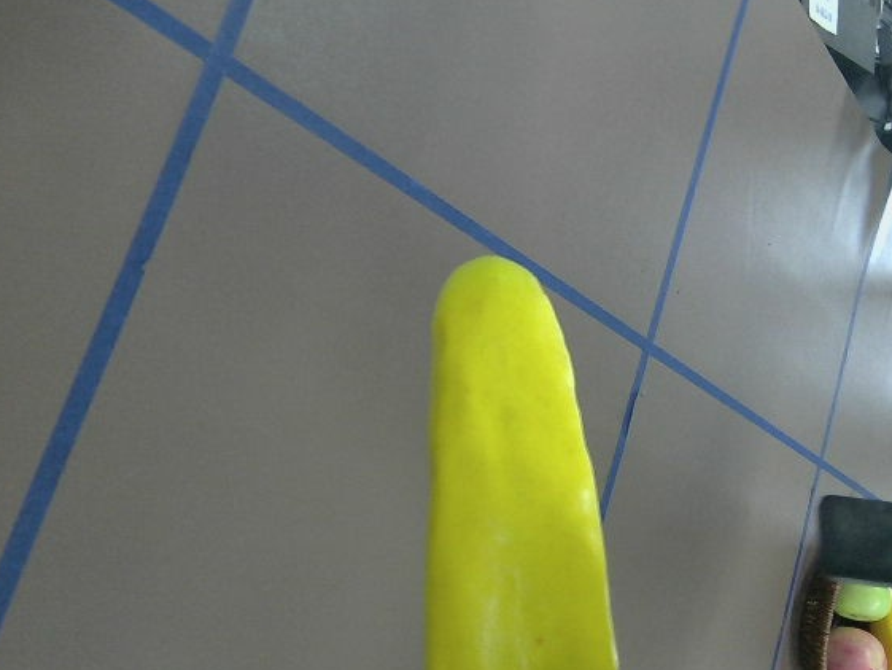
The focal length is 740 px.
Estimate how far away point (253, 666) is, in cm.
38.4
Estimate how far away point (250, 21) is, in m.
0.352
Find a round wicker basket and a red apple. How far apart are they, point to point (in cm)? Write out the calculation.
Round wicker basket: at (821, 591), depth: about 85.3 cm
Red apple: at (856, 658), depth: about 83.7 cm
Gap across the image: about 7.9 cm
Depth gap = 85.3 - 83.7 = 1.6 cm
Straight-line distance = sqrt(gap across the image^2 + depth gap^2) = sqrt(7.9^2 + 1.6^2) = 8.1 cm
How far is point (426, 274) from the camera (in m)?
0.440
